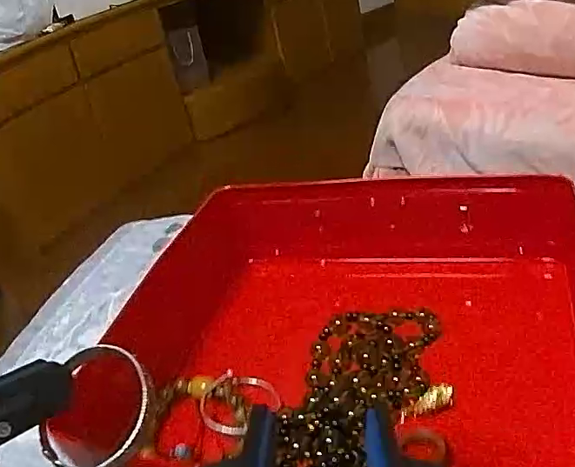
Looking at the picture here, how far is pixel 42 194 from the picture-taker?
1.548 m

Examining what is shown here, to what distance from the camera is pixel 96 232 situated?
5.480ft

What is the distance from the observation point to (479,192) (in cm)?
32.8

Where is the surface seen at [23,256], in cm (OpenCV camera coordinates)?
(-87.5, 5.8, 161.9)

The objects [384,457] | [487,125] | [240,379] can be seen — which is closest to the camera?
[384,457]

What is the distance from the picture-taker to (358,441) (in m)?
0.124

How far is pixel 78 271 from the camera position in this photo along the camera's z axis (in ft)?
1.559

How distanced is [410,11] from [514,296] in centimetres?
392.6

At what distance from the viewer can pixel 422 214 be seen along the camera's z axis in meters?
0.348

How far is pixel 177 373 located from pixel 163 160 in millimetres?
1664

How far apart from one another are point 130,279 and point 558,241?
33.3 cm

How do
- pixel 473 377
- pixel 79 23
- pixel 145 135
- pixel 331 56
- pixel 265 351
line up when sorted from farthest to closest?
1. pixel 331 56
2. pixel 145 135
3. pixel 79 23
4. pixel 265 351
5. pixel 473 377

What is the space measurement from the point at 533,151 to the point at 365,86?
1.772 meters

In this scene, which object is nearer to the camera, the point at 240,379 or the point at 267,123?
the point at 240,379

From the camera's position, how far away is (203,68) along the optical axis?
6.596ft

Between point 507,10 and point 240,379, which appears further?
point 507,10

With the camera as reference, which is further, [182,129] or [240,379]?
[182,129]

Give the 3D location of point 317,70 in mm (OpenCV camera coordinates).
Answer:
(135, -789, 2508)

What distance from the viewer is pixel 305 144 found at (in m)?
1.896

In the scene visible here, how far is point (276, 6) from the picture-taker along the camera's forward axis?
2.202 m

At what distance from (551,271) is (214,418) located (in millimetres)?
234

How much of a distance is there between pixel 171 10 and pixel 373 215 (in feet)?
5.926

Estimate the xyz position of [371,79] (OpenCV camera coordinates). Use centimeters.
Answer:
(38.5, -73.4, 244.6)
